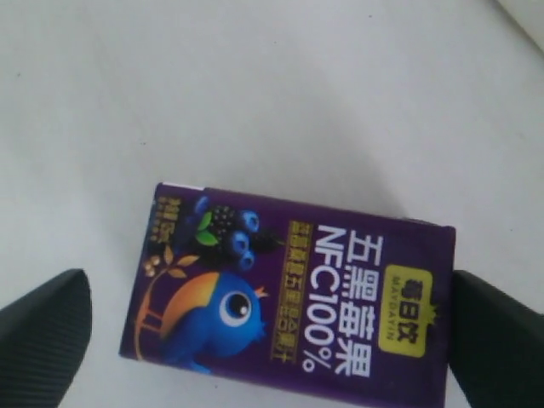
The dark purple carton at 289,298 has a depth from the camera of 12 cm.
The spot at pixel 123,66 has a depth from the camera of 16 cm.
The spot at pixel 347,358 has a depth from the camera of 11 cm.
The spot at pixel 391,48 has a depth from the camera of 16 cm.
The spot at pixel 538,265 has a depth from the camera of 14 cm.
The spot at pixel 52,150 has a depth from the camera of 16 cm.
